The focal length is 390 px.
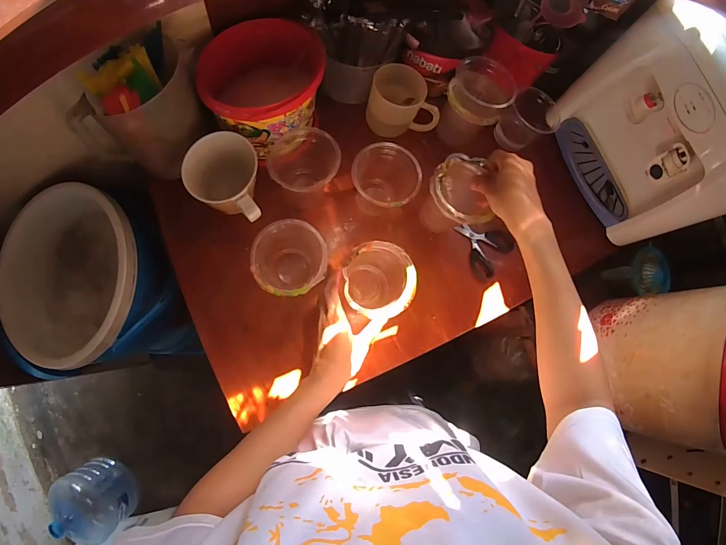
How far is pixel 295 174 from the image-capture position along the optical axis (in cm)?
55.6

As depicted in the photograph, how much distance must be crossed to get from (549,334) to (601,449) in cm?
14.7

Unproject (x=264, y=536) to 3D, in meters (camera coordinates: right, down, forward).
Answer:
(-0.062, 0.165, 0.195)

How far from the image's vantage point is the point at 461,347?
1.11 metres

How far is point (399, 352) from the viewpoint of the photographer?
1.835 ft

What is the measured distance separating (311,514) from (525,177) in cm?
39.8

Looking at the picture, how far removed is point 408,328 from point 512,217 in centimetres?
24.2

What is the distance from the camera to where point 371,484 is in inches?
10.99

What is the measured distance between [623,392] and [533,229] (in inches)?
12.65

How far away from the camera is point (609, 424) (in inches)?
10.85

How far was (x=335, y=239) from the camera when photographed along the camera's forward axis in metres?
0.56

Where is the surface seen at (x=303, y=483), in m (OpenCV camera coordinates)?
(-0.045, 0.158, 0.257)

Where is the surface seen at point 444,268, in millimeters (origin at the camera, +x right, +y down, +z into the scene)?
(125, -7, 588)

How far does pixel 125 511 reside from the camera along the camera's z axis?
99.2 cm

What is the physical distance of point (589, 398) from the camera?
323 millimetres

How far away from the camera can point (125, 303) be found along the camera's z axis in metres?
0.49

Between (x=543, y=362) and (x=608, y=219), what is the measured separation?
397mm

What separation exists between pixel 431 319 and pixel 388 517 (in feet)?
1.22
